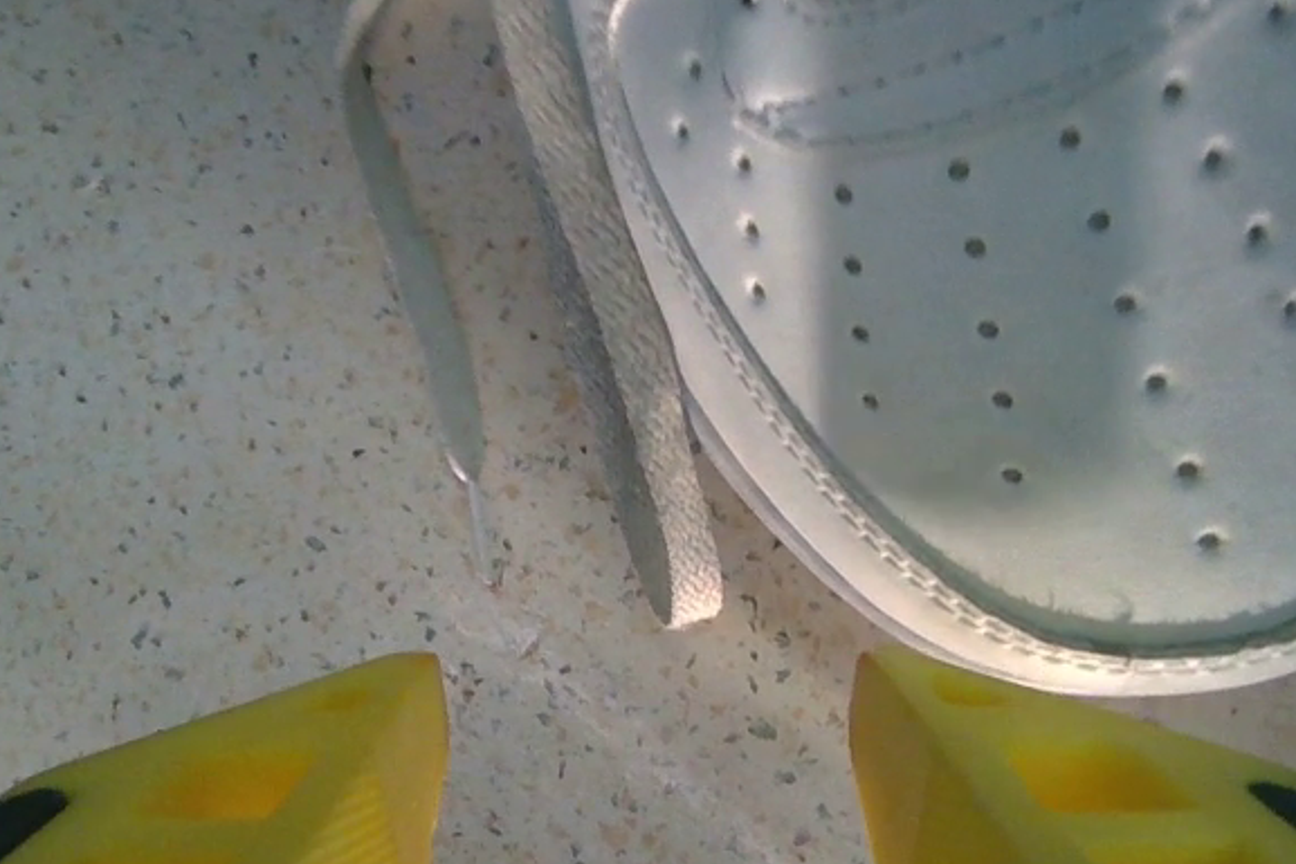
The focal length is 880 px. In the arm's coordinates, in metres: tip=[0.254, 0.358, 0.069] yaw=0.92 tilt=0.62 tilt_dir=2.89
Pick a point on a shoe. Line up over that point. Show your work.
Shoe: pixel (962, 115)
Spot straight below the gripper: (737, 611)
Gap right in the image ≈ 0.033 m
Gap up in the image ≈ 0.055 m
Image right, in the arm's axes = (cos(yaw), sin(yaw)) = (cos(0.92), sin(0.92)) = (0.606, 0.796)
Image up, in the arm's axes = (-sin(yaw), cos(yaw)) = (-0.796, 0.606)
Move = gap right × image right + gap up × image up = 0.033 × (0.606, 0.796) + 0.055 × (-0.796, 0.606) = (-0.024, 0.060) m
Goal = tip + move = (0.254, 0.358) + (-0.024, 0.060) = (0.230, 0.418) m
Distance to move = √((-0.024)² + 0.060²) = 0.065 m
Already lined up (within 0.02 m)? 0.065 ≥ 0.02, so no
